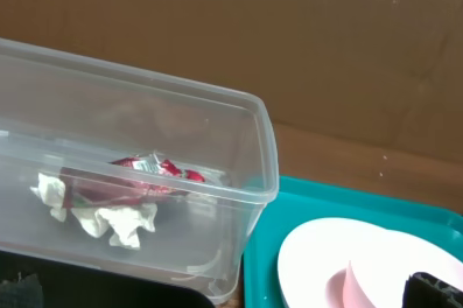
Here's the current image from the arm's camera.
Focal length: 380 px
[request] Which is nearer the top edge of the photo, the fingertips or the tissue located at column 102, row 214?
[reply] the tissue located at column 102, row 214
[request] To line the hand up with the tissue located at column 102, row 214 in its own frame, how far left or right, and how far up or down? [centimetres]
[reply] left by 9.7 centimetres, down by 10.3 centimetres
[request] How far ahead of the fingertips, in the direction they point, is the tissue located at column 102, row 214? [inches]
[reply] 7.0 inches
